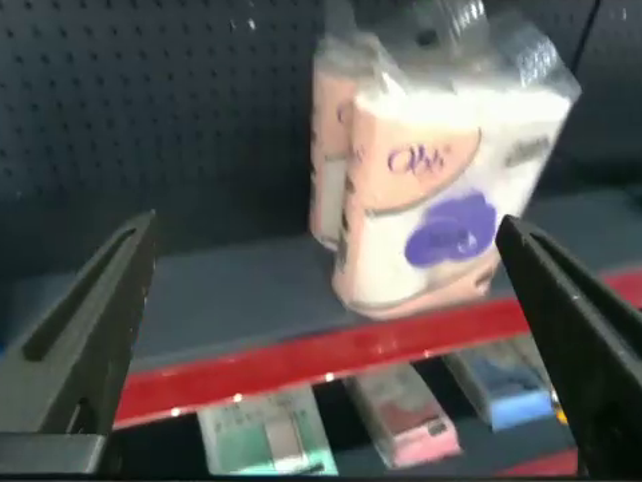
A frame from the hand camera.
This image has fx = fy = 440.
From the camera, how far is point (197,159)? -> Maybe 54.5 centimeters.
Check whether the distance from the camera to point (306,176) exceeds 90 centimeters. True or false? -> False
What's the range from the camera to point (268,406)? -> 62.3 centimeters, roughly.
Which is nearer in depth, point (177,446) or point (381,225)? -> It looks like point (381,225) is nearer.
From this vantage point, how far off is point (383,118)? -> That's 27.7 centimeters.
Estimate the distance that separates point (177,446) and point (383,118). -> I'd say 60.7 centimeters.
